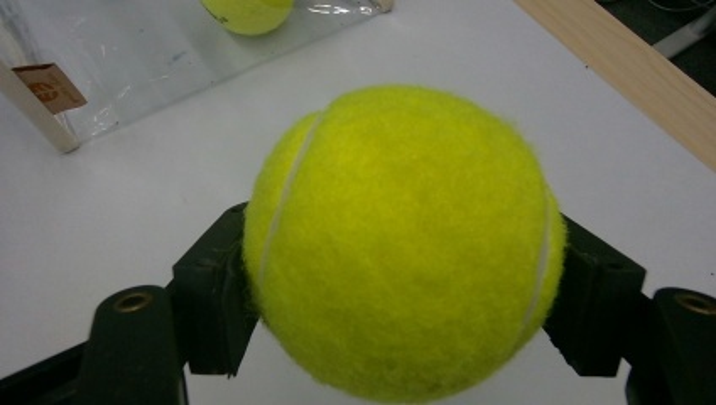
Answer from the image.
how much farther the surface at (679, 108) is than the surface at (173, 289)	23 cm
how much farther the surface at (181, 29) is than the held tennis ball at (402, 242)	21 cm
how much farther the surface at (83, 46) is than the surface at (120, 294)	19 cm
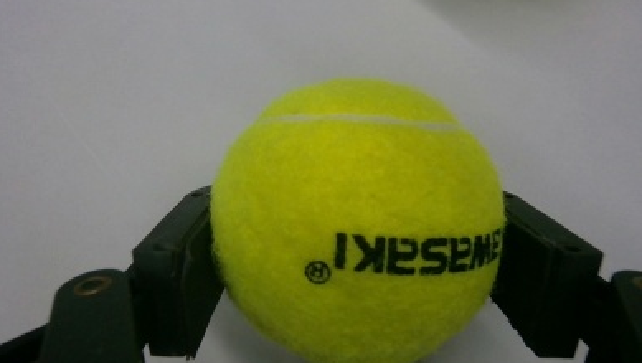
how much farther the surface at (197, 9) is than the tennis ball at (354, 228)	10 cm
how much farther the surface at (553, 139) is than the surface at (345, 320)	7 cm
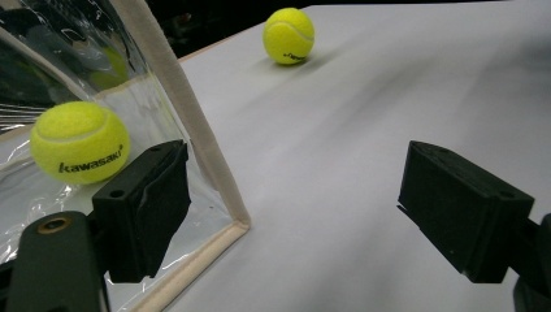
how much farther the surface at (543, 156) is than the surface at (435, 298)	6 cm
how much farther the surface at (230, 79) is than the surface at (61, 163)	17 cm
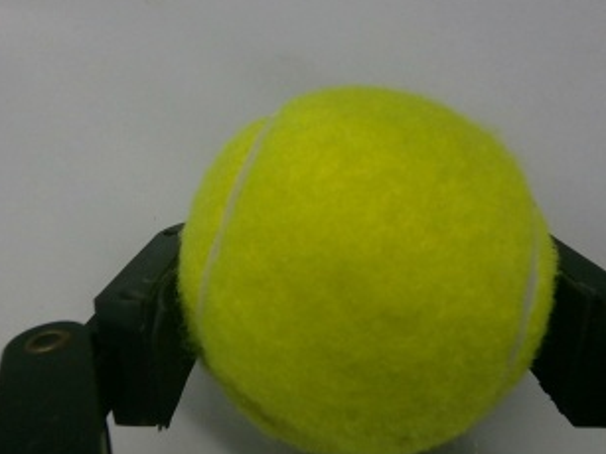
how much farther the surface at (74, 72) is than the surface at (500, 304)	8 cm
